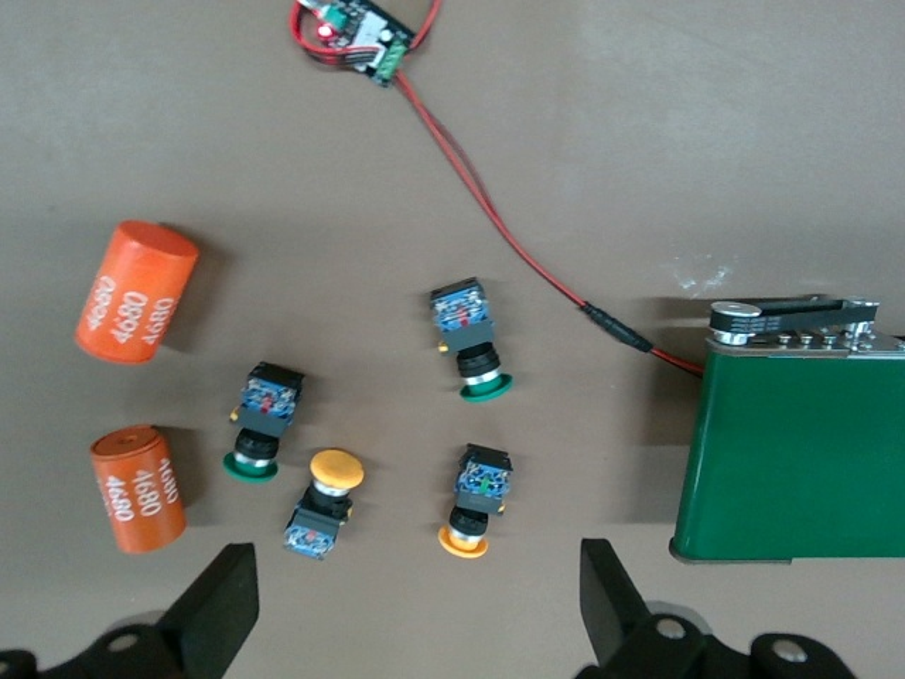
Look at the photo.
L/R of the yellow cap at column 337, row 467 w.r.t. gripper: left
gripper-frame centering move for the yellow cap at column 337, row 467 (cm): left 7.6, down 4.5
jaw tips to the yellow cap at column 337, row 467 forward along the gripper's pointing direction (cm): 22.5
